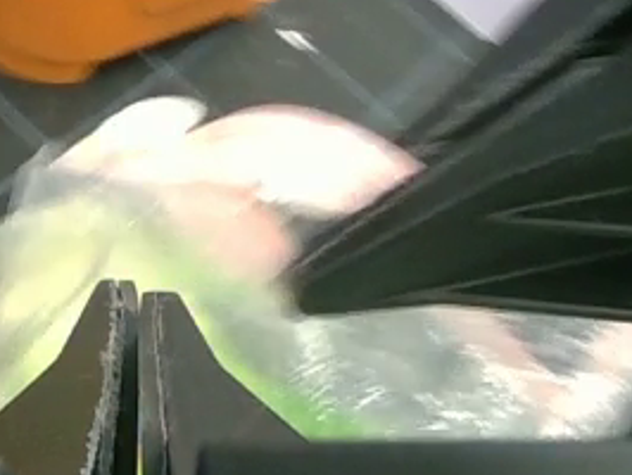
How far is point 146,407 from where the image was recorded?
0.096 metres

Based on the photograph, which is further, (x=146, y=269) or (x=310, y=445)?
(x=146, y=269)

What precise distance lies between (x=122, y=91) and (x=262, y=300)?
0.394 m

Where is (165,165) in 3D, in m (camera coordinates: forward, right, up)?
(0.173, -0.028, 0.014)

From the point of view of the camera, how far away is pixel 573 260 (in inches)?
7.22

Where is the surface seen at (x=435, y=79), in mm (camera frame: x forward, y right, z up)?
(674, 82, 111)

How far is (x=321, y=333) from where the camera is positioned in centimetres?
18.0

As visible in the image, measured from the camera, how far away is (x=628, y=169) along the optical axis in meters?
0.163

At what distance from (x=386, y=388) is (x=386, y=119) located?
45.6 centimetres

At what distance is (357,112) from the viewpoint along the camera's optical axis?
24.44 inches

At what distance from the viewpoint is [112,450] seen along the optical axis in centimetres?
8.5

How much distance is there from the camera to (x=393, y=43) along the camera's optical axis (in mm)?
675

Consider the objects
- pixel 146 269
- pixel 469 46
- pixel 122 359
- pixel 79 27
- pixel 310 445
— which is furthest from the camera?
pixel 469 46

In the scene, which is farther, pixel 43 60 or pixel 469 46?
pixel 469 46

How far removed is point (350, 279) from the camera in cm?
16.8

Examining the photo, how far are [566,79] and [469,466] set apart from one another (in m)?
0.126

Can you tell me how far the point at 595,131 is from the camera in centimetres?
14.9

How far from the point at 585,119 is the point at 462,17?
0.602 meters

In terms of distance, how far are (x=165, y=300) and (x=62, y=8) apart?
0.354 m

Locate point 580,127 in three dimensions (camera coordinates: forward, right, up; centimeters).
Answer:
(15.0, 4.0, 1.7)

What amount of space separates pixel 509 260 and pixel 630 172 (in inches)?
1.02

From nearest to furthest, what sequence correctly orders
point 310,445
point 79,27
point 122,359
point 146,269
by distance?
point 310,445 → point 122,359 → point 146,269 → point 79,27
